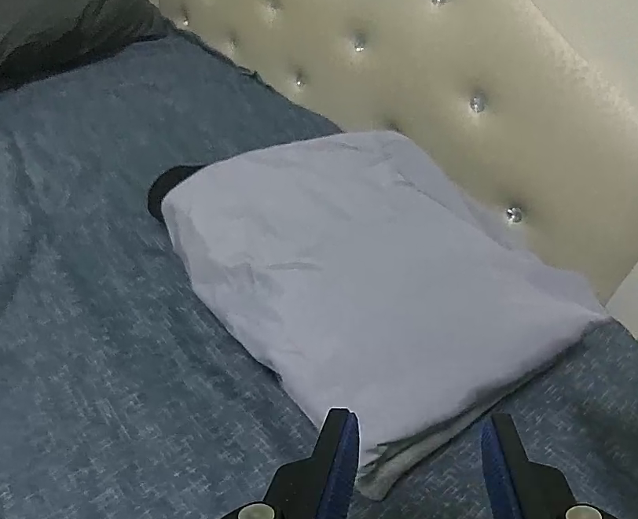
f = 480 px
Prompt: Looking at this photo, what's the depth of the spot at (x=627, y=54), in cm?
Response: approx. 37.9 cm

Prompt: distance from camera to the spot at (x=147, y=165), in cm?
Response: approx. 59.8 cm

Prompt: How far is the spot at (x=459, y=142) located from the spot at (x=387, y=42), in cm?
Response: approx. 16.2 cm

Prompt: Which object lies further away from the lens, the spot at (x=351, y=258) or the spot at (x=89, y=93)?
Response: the spot at (x=89, y=93)

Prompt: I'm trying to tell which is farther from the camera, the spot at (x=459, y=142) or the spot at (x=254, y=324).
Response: the spot at (x=459, y=142)

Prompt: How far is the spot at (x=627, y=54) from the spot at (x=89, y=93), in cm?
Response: approx. 76.8 cm

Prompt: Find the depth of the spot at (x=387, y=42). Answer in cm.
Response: approx. 57.3 cm

